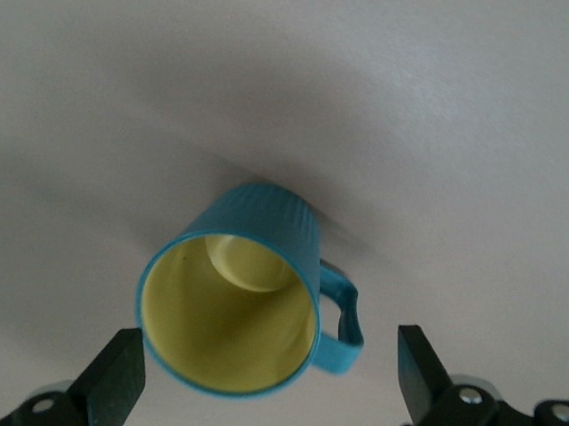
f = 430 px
Suppose the picture is spun 180°: on which side of the cup @ (228, 315) does the handle @ (343, 294) land, right or left?
Left
From the camera's view, which of the two is not the rightmost: the handle @ (343, 294) or the cup @ (228, 315)?
The cup
